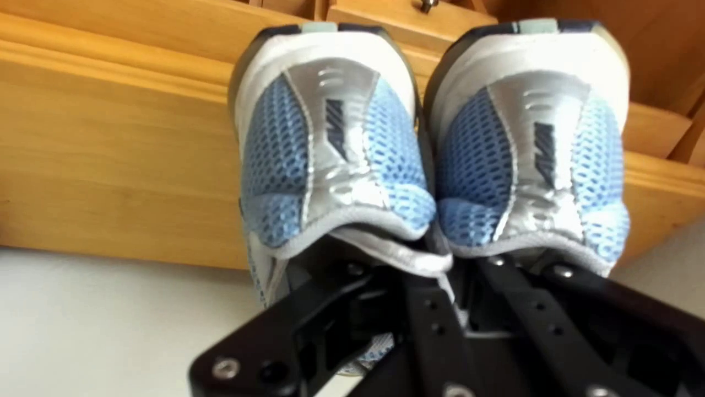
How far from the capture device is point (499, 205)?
123mm

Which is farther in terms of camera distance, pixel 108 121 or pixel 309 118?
pixel 108 121

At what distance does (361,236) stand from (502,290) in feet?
0.13

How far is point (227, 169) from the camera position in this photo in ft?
0.99

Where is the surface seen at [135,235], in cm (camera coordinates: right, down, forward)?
(-19.7, 3.2, 36.2)

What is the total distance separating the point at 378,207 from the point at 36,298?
398 mm

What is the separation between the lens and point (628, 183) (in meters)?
0.35

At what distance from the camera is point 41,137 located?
0.914 feet

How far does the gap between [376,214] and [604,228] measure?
0.219 ft

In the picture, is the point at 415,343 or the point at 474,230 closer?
the point at 415,343

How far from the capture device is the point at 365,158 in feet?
0.38

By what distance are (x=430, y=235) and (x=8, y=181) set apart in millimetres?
343

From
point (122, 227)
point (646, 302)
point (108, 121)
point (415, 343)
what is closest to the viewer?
point (415, 343)

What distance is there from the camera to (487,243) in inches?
4.68

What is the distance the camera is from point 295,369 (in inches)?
3.36

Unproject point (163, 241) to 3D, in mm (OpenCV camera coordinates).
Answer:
(-175, 38, 370)

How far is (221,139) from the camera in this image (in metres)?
0.28

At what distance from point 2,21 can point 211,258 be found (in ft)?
0.78

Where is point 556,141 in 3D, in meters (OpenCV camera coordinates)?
(0.061, -0.018, 0.123)

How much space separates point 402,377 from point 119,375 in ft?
1.19

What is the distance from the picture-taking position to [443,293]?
10.3 centimetres

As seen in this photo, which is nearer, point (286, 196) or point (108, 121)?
point (286, 196)

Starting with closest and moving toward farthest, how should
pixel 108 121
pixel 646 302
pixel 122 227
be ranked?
pixel 646 302 < pixel 108 121 < pixel 122 227
